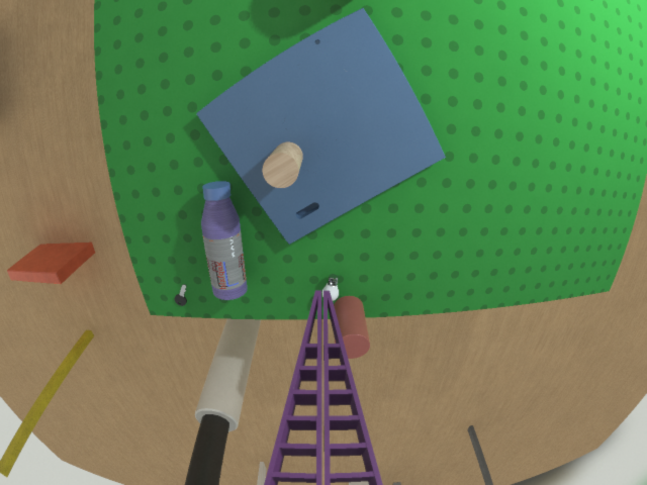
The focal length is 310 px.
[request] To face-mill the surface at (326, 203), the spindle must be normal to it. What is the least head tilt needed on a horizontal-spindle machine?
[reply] 90 deg.
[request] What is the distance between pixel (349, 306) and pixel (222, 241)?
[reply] 175 millimeters.
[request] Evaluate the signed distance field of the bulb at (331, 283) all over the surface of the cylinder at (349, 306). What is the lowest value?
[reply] 10 millimeters.
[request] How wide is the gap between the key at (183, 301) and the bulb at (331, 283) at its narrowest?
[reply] 188 millimeters.
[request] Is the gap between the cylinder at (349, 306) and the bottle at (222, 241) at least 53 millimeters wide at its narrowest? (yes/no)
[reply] Yes.
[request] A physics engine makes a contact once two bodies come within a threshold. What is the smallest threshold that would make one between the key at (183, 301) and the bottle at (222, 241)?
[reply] 54 millimeters.
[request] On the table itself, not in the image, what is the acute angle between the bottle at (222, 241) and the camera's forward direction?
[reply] 2 deg.
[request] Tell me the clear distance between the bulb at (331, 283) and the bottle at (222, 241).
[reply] 95 millimeters.
